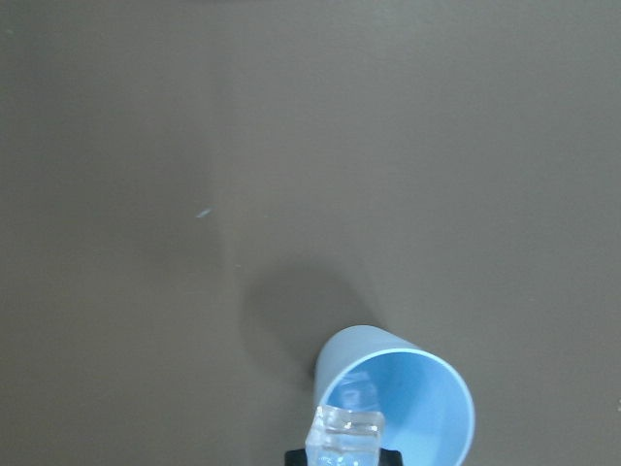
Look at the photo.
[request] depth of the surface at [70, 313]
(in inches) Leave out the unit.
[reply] 10.7
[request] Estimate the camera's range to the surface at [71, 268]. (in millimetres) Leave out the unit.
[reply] 271
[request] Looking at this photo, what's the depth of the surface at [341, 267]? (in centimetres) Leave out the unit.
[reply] 28.9
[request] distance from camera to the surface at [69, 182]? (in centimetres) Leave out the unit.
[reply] 26.9
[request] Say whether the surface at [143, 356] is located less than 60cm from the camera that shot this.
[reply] yes
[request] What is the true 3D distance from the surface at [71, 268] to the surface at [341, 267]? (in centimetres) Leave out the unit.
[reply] 16.4
